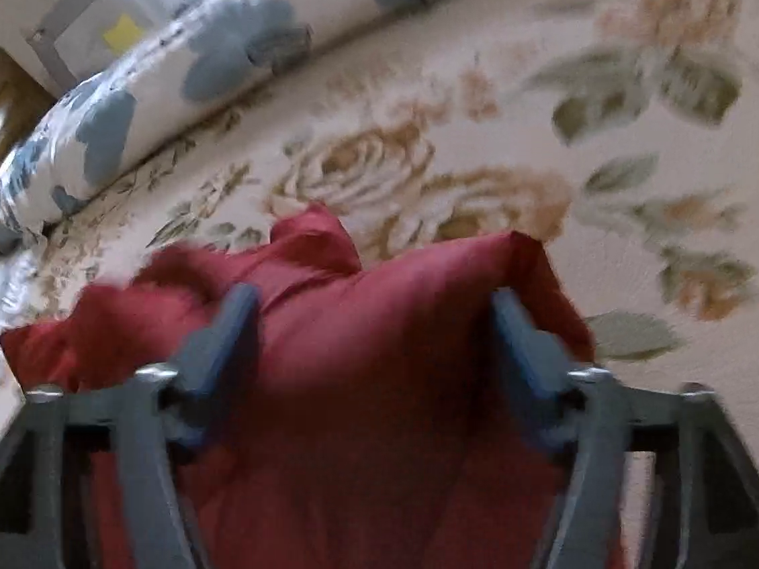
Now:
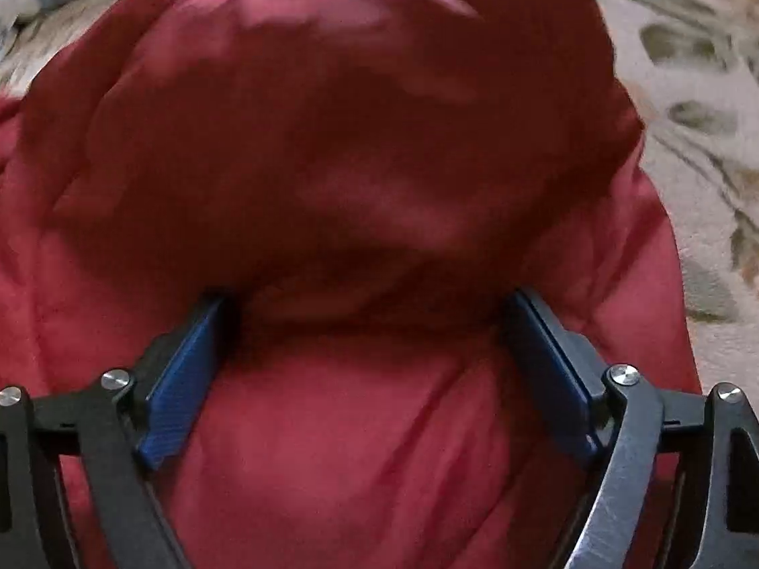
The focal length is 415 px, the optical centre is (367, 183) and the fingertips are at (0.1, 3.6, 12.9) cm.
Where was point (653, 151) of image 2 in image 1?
[573, 234]
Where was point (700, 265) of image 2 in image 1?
[632, 313]
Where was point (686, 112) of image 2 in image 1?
[602, 178]
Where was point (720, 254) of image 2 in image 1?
[651, 296]
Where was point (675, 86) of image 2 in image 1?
[589, 158]
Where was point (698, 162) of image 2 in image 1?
[619, 221]
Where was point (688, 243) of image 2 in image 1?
[618, 299]
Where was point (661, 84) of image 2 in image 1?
[576, 162]
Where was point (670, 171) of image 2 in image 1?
[590, 245]
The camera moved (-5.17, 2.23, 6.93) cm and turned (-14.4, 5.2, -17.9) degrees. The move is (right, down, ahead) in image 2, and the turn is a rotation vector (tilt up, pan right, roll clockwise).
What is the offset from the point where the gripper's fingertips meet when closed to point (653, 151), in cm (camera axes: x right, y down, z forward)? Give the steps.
In image 1: (573, 234)
Lens distortion: too large to triangulate
Estimated depth ≈ 18.6 cm
Right of the camera ≈ 15.5 cm
Down from the camera ≈ -1.7 cm
Offset = (right, down, depth) - fingertips = (15.5, -1.7, 18.6) - (0.1, 3.6, 12.9) = (15.4, -5.3, 5.7) cm
Would the fingertips close on that exact spot? no
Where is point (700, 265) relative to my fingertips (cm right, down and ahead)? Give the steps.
In image 1: (632, 313)
Lens distortion: too large to triangulate
Estimated depth ≈ 14.7 cm
Right of the camera ≈ 15.8 cm
Down from the camera ≈ 3.9 cm
Offset = (right, down, depth) - fingertips = (15.8, 3.9, 14.7) - (0.1, 3.6, 12.9) = (15.7, 0.3, 1.8) cm
Would the fingertips close on that exact spot? no
